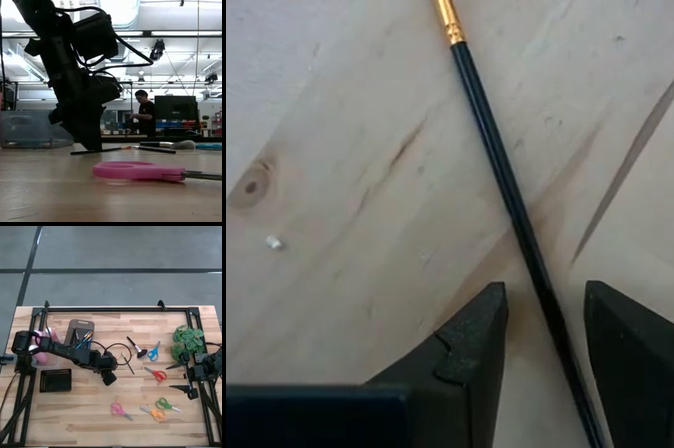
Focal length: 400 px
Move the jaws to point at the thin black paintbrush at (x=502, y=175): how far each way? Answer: left: 12 mm, up: 33 mm
